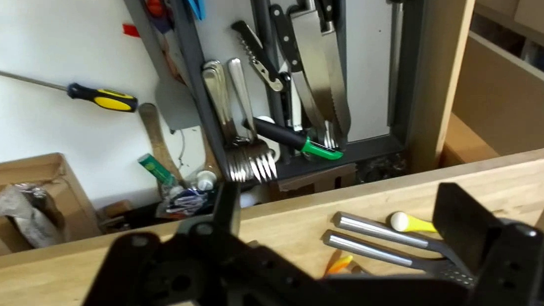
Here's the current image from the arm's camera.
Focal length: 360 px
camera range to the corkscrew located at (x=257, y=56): 52.7 centimetres.
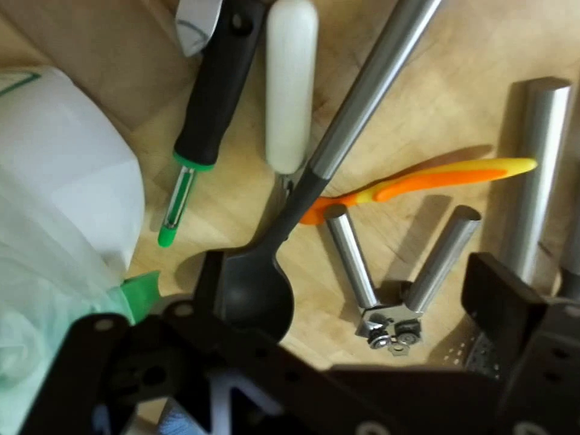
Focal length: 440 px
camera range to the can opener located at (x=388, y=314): 40.1 centimetres.
